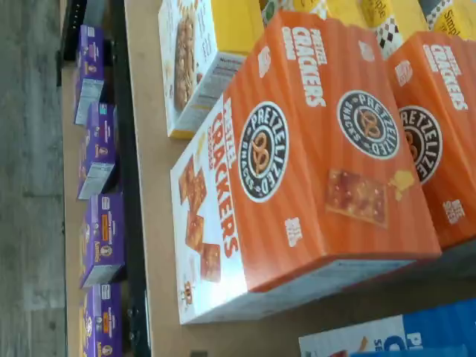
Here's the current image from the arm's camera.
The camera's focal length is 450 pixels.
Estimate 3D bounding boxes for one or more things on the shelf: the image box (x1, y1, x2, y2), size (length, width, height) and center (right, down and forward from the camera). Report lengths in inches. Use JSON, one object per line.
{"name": "orange cracker box", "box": [171, 12, 440, 324], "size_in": [5.6, 3.0, 8.4], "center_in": [0.7, 0.7, 12.5]}

